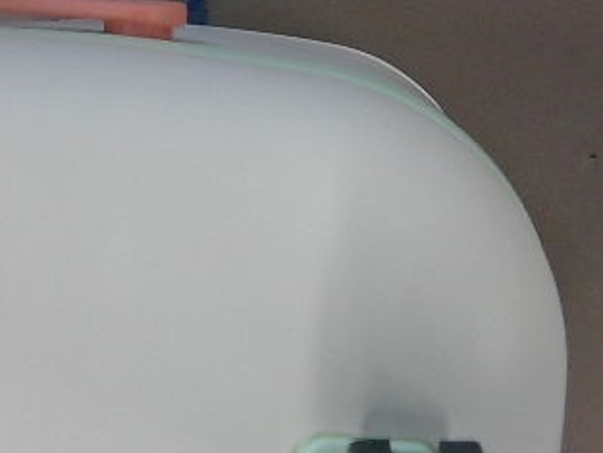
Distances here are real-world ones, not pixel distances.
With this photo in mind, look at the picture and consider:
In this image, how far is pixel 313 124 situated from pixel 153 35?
47 millimetres

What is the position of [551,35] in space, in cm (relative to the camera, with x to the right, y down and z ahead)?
(9.0, -6.9, 31.3)

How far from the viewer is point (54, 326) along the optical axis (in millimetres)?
159

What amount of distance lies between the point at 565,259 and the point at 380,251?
0.199m

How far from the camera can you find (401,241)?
0.156 meters

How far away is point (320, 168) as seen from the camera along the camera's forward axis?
0.506 ft

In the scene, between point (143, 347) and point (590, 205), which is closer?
point (143, 347)

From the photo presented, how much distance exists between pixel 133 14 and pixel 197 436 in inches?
3.34

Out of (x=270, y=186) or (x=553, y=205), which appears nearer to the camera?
(x=270, y=186)

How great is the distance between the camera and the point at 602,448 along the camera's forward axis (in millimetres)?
354

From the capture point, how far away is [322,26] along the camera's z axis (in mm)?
319

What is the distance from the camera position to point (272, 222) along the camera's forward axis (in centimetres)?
15.4

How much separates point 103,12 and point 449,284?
0.090 meters

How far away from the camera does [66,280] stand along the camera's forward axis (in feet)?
0.517

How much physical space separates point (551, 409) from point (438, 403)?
2.7 cm

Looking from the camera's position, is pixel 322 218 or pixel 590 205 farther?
pixel 590 205

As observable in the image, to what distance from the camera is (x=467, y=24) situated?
0.314 metres

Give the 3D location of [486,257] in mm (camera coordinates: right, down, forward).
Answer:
(34, 6, 161)

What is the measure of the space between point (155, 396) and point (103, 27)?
0.074 m

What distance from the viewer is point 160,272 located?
156 mm

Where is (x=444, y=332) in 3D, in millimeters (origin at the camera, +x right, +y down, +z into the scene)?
(25, 19, 159)
